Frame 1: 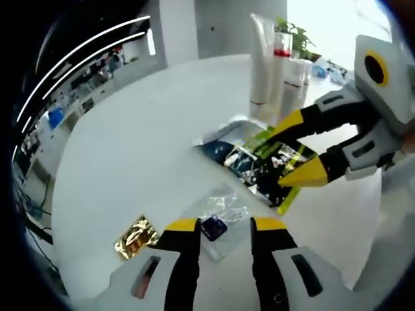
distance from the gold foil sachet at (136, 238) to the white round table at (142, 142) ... 168 millimetres
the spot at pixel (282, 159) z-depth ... 173 millimetres
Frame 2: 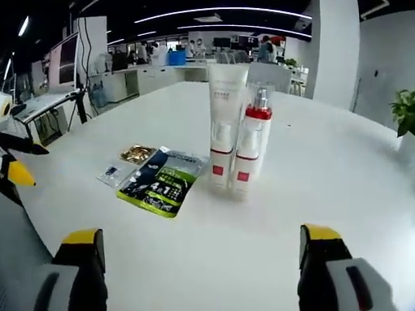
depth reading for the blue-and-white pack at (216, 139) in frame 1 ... 207 millimetres
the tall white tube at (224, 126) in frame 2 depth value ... 211 millimetres
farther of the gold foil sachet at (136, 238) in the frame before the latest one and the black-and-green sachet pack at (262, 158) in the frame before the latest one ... the black-and-green sachet pack
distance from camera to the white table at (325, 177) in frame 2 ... 295 millimetres
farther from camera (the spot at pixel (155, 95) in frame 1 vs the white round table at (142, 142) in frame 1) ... the spot at pixel (155, 95) in frame 1
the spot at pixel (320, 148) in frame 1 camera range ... 188 millimetres
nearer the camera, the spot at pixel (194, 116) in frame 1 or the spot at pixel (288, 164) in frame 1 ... the spot at pixel (288, 164) in frame 1
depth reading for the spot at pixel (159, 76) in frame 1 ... 614 millimetres
